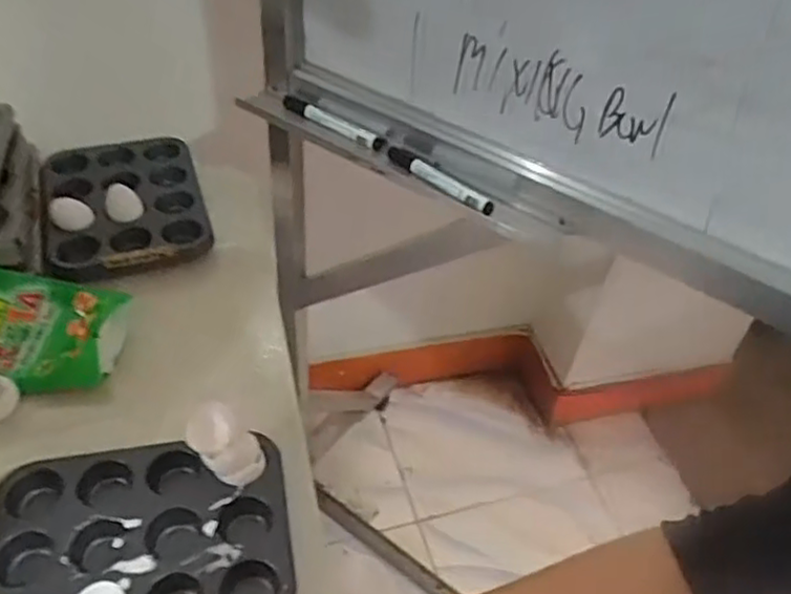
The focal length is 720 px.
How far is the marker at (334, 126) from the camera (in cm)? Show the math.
Opposite edges: (283, 99), (385, 147)
Physical size across the line of sight ≈ 12.9 cm
Size in pixels = √((385 − 283)² + (147 − 99)²) = 113 px
Depth = focal length × physical size / size in pixels = 720 × 12.9 / 113 = 82.2 cm
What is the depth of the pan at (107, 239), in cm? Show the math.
Opposite edges: (41, 222), (210, 223)
Physical size across the line of sight ≈ 21.8 cm
Size in pixels = √((210 − 41)² + (223 − 222)²) = 169 px
Depth = focal length × physical size / size in pixels = 720 × 21.8 / 169 = 92.9 cm
